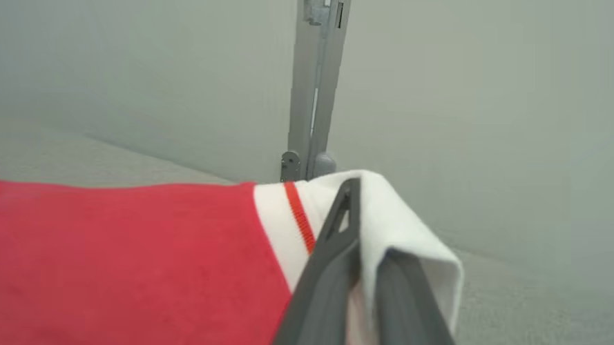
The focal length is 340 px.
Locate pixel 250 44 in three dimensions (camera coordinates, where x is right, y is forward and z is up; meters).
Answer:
(-0.092, 0.564, 0.210)

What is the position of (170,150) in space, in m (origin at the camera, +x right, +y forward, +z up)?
(-0.290, 0.766, 0.047)

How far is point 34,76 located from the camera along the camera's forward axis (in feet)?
2.57

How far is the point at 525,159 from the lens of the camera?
0.52m

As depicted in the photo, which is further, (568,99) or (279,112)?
(279,112)

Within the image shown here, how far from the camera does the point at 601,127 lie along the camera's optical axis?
1.480 ft

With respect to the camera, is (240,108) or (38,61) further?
(38,61)

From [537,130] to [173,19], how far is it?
62.0 centimetres

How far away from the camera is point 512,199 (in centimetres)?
56.6

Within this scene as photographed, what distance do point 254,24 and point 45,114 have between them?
598 mm

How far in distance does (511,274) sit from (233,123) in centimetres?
53.1

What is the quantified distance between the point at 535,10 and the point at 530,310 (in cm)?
38.1

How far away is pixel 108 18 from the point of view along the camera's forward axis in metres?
0.63

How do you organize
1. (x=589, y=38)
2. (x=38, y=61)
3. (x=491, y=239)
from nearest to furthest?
(x=589, y=38) → (x=491, y=239) → (x=38, y=61)

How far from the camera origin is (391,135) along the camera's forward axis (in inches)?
22.92

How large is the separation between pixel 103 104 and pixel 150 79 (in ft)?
0.51

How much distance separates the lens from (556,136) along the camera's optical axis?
0.48 m

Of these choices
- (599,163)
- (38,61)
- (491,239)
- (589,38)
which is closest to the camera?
(589,38)

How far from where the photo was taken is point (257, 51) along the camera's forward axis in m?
0.57

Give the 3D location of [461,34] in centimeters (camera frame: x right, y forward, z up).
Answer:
(22.0, 45.5, 19.8)

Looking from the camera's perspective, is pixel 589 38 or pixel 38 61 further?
pixel 38 61

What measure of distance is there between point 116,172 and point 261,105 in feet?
1.04

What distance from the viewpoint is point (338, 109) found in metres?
0.59
